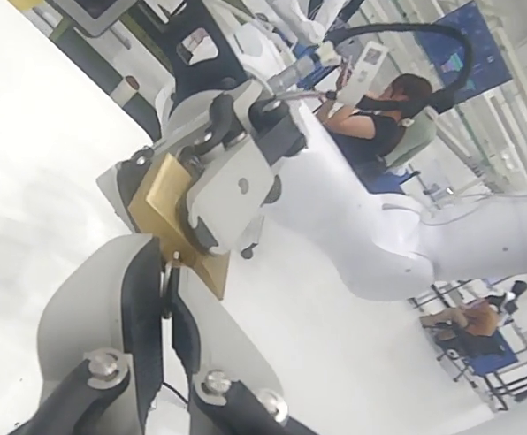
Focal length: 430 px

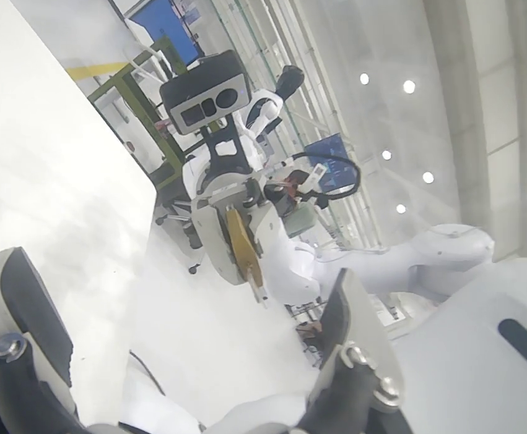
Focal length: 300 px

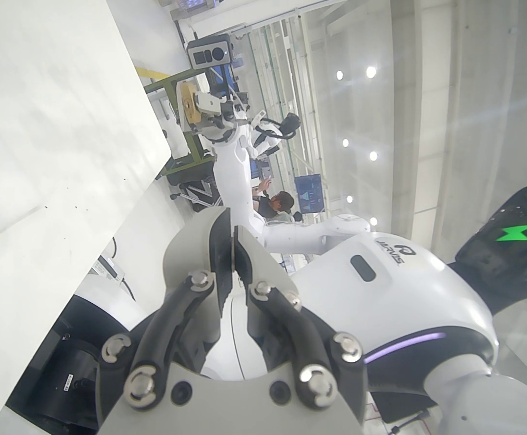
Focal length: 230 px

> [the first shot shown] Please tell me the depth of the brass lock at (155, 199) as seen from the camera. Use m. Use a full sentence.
As far as I can tell, the brass lock at (155, 199) is 0.12 meters from the camera.
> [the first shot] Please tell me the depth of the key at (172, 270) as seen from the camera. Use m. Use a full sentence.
Looking through the camera, the key at (172, 270) is about 0.12 meters away.
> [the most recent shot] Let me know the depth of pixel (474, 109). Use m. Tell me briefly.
The scene depth at pixel (474, 109) is 3.11 meters.
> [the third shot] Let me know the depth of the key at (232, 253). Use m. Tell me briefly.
The depth of the key at (232, 253) is 0.12 meters.
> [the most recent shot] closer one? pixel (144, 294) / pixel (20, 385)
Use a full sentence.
Between pixel (20, 385) and pixel (144, 294), the nearer to the camera turns out to be pixel (20, 385).
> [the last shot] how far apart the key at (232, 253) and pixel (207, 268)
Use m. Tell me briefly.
The key at (232, 253) and pixel (207, 268) are 0.02 meters apart.
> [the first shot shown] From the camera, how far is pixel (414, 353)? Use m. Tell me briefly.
Pixel (414, 353) appears at a camera distance of 4.33 meters.
